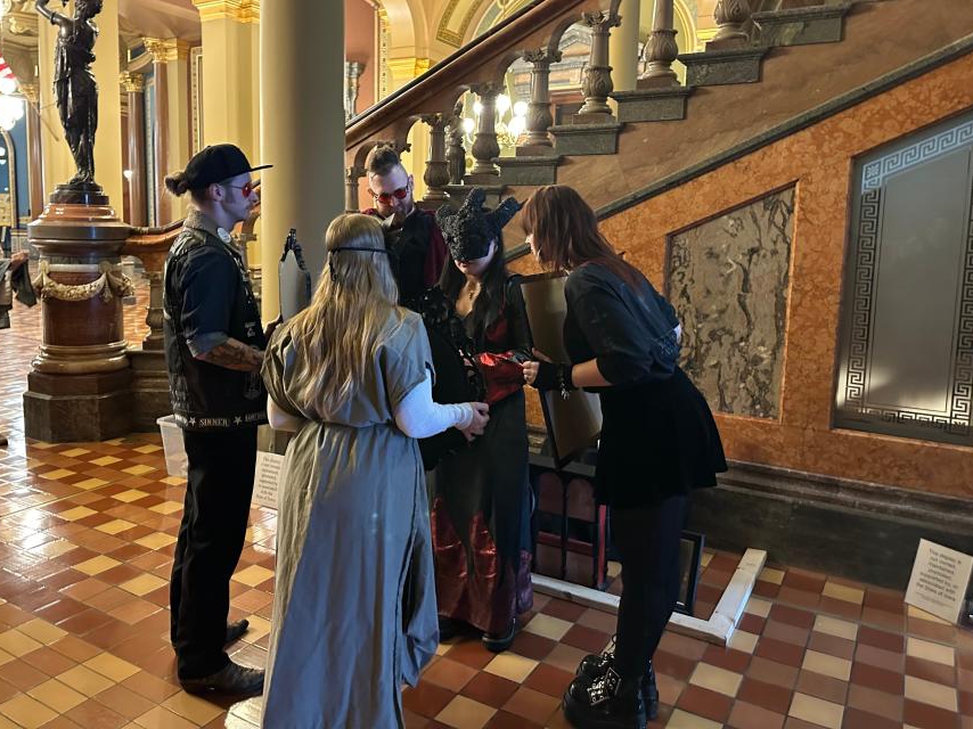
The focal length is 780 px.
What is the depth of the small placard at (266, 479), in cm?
384.6
